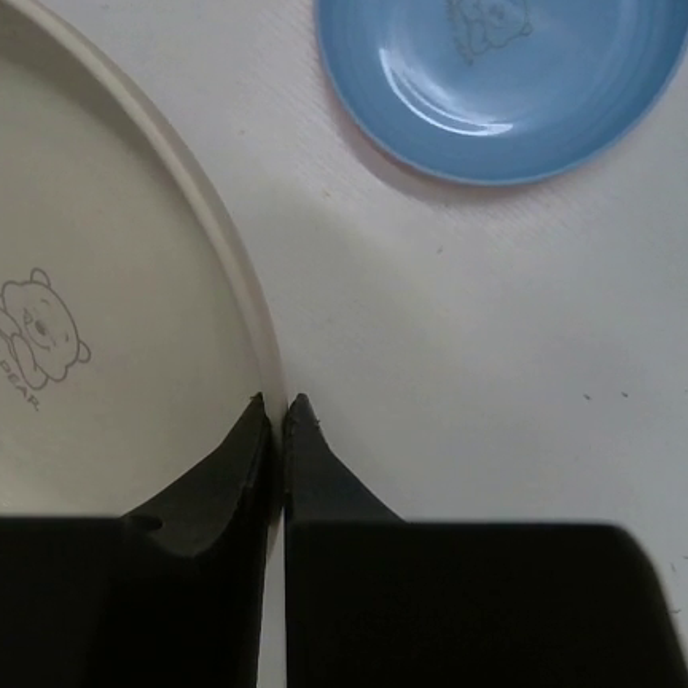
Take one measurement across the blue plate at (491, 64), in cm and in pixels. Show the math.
Real size ≈ 18.7 cm
Edge pixels: (325, 65), (677, 65)
Apparent size = 677 − 325 = 352 px
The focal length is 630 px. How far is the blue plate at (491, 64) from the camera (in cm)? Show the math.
Depth = focal length × real size ÷ apparent size = 630 × 18.7 ÷ 352 = 33.5 cm
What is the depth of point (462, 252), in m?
0.380
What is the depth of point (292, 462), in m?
0.100
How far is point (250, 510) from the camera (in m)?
0.080
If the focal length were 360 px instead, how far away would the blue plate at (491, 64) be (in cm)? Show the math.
Depth = focal length × real size ÷ apparent size = 360 × 18.7 ÷ 352 = 19.1 cm
